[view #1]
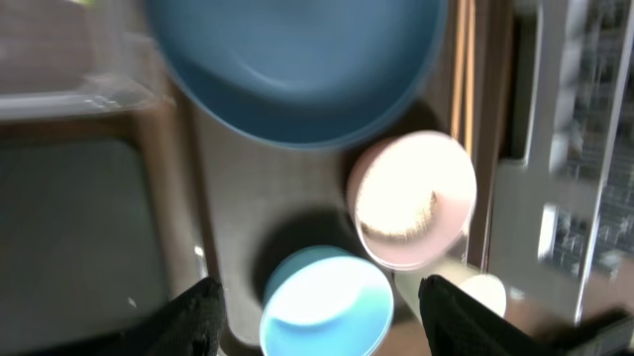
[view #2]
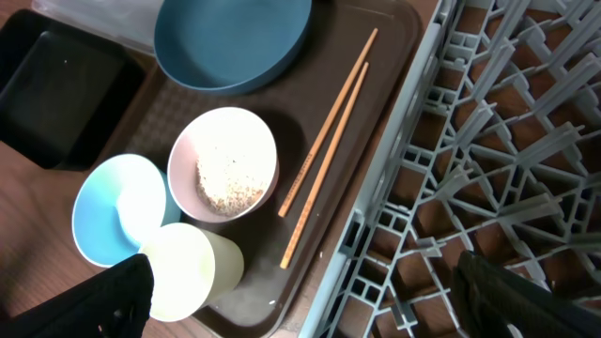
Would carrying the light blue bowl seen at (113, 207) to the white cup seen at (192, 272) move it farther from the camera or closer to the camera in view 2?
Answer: closer
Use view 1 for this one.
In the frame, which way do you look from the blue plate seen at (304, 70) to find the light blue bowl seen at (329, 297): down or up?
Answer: down
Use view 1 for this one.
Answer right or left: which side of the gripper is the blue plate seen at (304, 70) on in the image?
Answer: left
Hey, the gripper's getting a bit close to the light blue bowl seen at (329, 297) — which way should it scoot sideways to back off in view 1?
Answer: left
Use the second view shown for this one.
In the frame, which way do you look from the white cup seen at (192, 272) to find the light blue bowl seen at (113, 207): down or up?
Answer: up
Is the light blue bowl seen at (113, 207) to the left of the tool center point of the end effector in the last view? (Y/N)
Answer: Y.
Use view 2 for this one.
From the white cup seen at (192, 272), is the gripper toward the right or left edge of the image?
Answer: right
